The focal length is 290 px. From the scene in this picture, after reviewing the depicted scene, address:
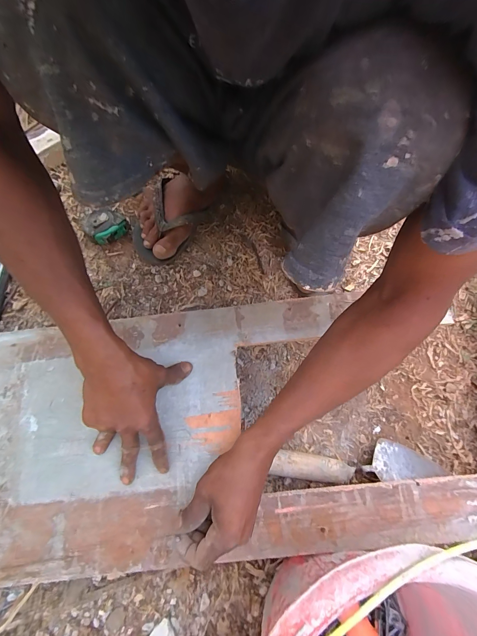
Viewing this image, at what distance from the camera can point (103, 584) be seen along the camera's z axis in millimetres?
358

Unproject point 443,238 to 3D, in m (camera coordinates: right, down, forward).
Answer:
(0.128, -0.049, 0.181)

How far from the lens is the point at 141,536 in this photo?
340 mm

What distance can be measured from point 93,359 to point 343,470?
35.9 cm

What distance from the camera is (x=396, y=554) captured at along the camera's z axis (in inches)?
9.14

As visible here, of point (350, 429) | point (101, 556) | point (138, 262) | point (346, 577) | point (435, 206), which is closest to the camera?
point (435, 206)

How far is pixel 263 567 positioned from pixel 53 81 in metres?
0.526

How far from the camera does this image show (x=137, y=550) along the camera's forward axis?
1.105 feet

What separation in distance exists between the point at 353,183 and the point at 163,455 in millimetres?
339

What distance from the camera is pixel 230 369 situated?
39.2 centimetres

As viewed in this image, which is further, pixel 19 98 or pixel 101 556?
pixel 101 556

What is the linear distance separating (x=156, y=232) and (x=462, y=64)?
429 millimetres

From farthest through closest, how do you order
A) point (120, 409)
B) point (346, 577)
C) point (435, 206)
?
1. point (120, 409)
2. point (346, 577)
3. point (435, 206)

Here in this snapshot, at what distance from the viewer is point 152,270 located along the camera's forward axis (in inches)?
19.80

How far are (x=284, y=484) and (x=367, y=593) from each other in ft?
0.660

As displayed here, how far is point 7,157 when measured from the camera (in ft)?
0.768

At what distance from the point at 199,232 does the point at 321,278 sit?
1.219ft

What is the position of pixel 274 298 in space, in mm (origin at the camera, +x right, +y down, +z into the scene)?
(62, -35, 508)

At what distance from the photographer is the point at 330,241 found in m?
0.186

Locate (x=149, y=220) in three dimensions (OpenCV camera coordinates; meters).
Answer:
(-0.155, -0.170, 0.504)

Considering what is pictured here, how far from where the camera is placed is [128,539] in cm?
34.1

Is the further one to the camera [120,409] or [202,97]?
[120,409]

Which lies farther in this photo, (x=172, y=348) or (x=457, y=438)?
(x=457, y=438)
